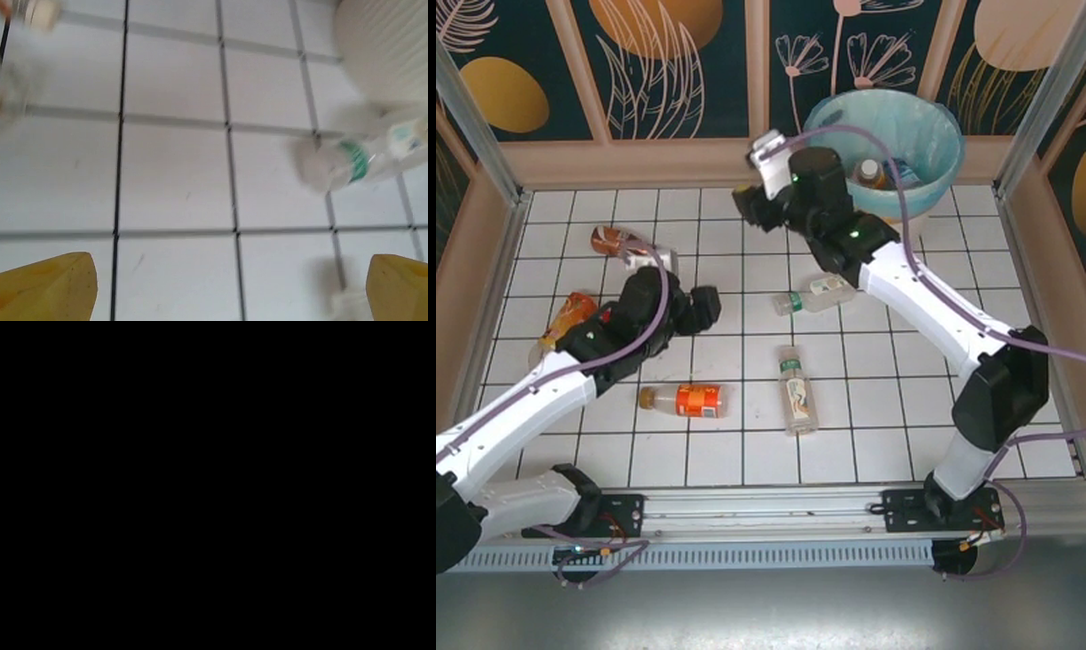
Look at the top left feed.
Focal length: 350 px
Along the approach axis only, how far from the fingertips to the green-labelled bottle @ (372, 155)? Reply in plain English. -> The approach depth from the fingertips to the green-labelled bottle @ (372, 155) is about 21.9cm.
Do you need to move left to be aligned with the green-labelled bottle @ (372, 155)? -> nope
